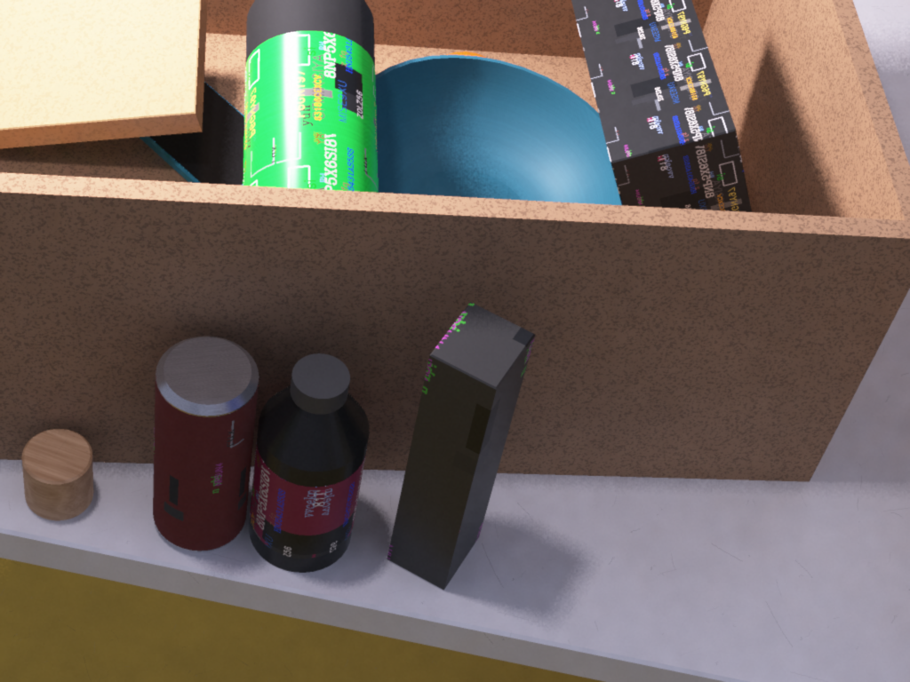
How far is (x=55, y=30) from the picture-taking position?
1.144m

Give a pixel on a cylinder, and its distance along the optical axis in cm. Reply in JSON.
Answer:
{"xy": [58, 474], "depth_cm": 94.2}

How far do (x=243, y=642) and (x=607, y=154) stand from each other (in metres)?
1.053

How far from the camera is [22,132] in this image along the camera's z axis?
111.1 centimetres

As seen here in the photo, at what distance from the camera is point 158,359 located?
0.929m

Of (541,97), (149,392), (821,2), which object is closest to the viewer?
(149,392)

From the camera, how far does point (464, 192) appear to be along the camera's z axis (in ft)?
3.595

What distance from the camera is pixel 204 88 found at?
3.937ft

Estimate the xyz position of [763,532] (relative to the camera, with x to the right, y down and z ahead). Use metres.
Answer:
(0.187, 0.116, 1.034)

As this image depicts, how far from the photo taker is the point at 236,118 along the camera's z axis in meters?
1.185

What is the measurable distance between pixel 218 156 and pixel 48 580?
97.1cm

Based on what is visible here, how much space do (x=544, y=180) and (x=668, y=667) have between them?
329 mm

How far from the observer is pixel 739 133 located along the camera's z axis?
1186 millimetres

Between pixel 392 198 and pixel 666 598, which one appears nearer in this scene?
pixel 392 198

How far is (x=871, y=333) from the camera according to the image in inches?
37.63

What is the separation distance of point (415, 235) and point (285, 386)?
139 millimetres

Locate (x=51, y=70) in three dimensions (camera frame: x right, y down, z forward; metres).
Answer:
(-0.266, -0.179, 1.128)

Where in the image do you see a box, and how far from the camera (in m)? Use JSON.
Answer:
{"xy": [458, 442], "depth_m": 0.878}

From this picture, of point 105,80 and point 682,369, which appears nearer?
point 682,369
